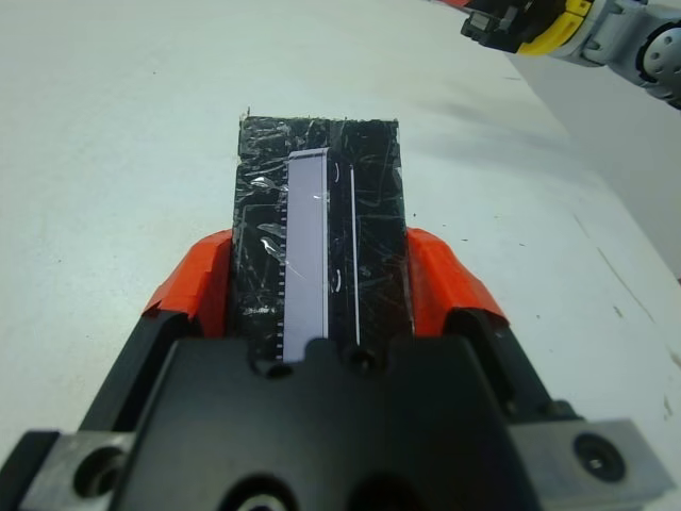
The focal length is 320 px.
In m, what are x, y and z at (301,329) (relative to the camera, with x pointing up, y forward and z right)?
(-0.019, 0.100, -0.006)

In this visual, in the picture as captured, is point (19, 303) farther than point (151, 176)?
No

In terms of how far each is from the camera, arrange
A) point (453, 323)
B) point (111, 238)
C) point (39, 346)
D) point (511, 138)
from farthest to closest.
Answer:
1. point (511, 138)
2. point (111, 238)
3. point (39, 346)
4. point (453, 323)

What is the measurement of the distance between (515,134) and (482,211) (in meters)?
0.133

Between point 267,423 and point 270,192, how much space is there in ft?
0.283

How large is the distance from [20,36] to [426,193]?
1.133ft

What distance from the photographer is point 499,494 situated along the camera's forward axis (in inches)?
1.53

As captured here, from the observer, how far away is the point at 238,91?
245 mm

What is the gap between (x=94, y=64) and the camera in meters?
0.235

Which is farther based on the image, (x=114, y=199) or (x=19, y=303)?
(x=114, y=199)

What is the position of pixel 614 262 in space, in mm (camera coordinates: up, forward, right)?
(3, 193, 180)

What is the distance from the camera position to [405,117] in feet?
0.877

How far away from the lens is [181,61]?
26.0cm

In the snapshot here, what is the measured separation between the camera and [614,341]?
15.5cm

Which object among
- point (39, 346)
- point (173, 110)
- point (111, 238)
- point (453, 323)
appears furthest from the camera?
point (173, 110)

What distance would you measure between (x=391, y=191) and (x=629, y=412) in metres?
0.140

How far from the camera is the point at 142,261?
14.0 centimetres

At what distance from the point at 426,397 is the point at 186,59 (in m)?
0.316

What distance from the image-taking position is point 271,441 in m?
0.044

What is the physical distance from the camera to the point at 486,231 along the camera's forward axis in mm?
191

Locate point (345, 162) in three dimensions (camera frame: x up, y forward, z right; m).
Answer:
(0.039, 0.118, 0.009)

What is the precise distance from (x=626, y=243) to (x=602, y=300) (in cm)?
7.0

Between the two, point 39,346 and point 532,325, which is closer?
point 39,346
